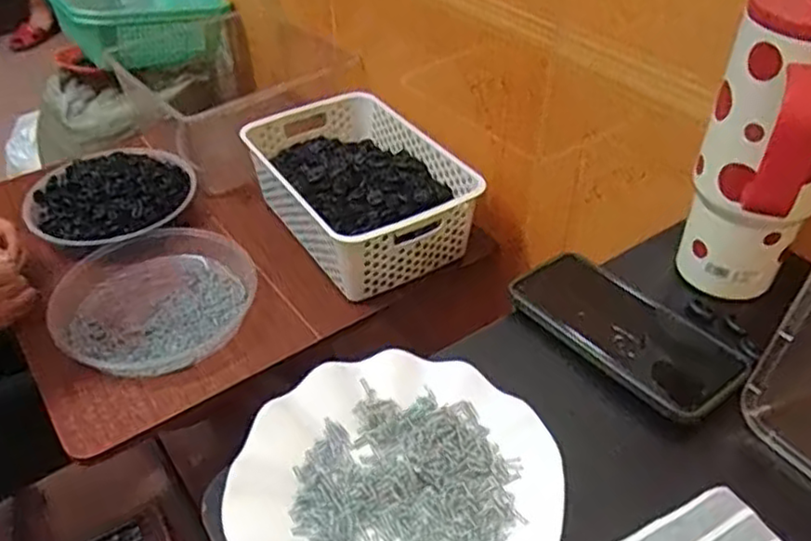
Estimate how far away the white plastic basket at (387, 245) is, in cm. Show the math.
Endpoints: (303, 105), (440, 268)
Physical size ≈ 28.2 cm
Size in pixels = √((440 - 303)² + (268 - 105)²) = 213 px
Focal length ≈ 690 px
Distance from the camera = focal length · physical size / size in pixels = 690 · 28.2 / 213 = 91.4 cm
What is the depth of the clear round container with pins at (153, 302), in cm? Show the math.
Endpoints: (49, 332), (256, 269)
Physical size ≈ 26.3 cm
Size in pixels = √((256 - 49)² + (332 - 269)²) = 216 px
Distance from the camera = focal length · physical size / size in pixels = 690 · 26.3 / 216 = 84.0 cm
